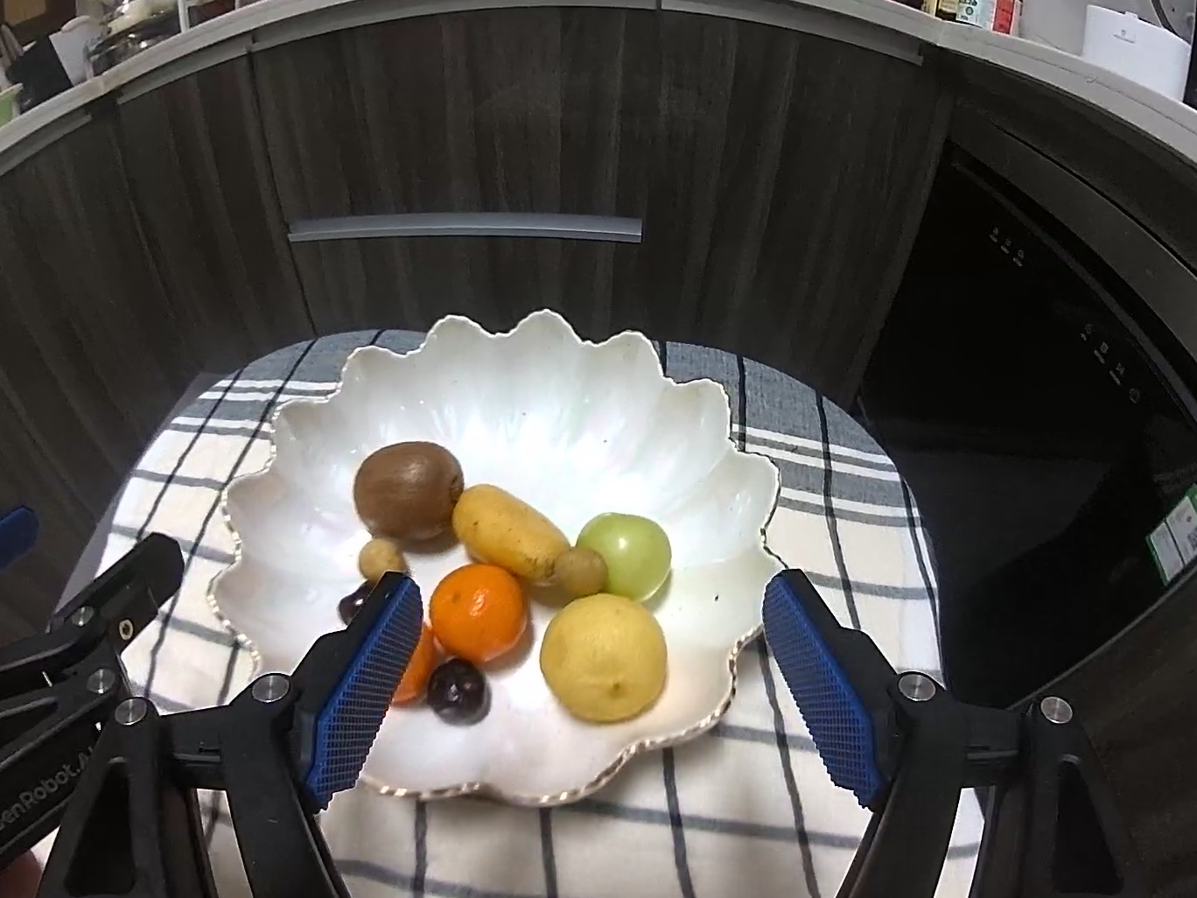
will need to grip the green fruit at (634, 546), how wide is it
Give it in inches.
1.2 inches.
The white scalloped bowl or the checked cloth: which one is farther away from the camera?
The white scalloped bowl.
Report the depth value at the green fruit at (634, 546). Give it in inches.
9.6 inches.
